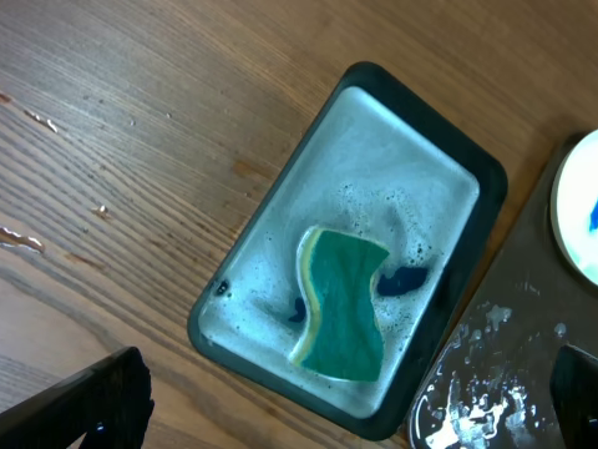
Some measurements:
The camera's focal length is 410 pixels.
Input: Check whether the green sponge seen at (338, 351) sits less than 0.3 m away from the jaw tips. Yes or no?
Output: Yes
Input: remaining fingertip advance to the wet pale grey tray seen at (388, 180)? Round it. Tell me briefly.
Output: Something like 0.29 m.
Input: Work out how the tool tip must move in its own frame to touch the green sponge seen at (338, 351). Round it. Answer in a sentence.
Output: Move the gripper 0.01 m left, 0.16 m down and 0.18 m forward.
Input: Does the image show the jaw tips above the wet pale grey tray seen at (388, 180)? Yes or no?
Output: No.
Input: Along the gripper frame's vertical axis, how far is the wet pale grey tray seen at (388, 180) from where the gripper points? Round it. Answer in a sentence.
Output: Go 0.06 m down.
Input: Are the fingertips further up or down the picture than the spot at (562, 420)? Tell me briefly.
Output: In the picture, the fingertips appear further up.
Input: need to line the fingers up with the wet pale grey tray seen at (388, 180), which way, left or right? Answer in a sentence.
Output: I'm going with right.
